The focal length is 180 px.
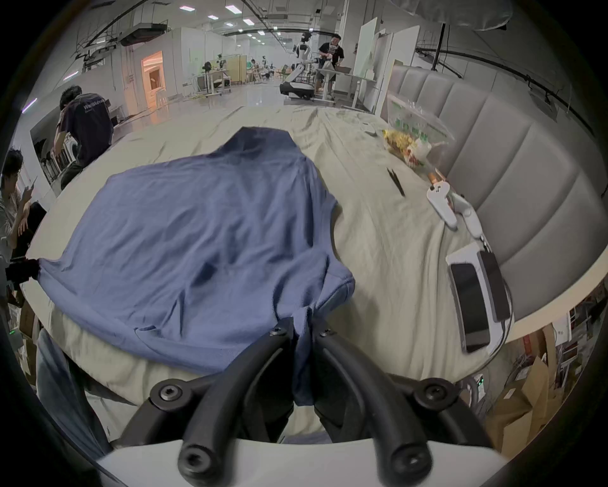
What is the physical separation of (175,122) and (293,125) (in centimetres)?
64.9

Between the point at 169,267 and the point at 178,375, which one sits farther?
the point at 169,267

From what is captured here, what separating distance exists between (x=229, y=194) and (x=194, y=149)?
0.916 ft

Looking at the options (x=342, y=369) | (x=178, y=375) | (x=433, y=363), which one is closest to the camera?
(x=342, y=369)

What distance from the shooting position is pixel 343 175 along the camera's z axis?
37.4 centimetres

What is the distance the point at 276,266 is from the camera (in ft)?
0.764

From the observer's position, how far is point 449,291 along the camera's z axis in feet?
0.755

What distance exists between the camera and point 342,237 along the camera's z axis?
0.894 feet

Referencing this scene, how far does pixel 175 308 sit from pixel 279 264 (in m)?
0.151

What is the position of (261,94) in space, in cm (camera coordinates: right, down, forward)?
(-99.3, -344.9, 317.0)

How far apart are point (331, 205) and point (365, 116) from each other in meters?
0.805

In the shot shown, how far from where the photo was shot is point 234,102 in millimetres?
2750

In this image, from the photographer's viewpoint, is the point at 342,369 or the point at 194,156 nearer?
the point at 342,369

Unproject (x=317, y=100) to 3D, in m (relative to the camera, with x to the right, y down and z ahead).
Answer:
(0.257, -2.881, 2.892)

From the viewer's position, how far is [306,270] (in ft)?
0.743

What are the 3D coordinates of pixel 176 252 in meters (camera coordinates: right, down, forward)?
(-0.193, 0.014, 0.228)

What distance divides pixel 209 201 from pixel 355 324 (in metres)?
0.307

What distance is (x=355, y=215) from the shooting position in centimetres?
30.4

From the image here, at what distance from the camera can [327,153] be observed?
0.429m

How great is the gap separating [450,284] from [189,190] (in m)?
0.522

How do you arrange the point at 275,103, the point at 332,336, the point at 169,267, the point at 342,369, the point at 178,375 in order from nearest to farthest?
1. the point at 342,369
2. the point at 332,336
3. the point at 178,375
4. the point at 169,267
5. the point at 275,103

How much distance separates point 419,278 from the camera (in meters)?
0.242
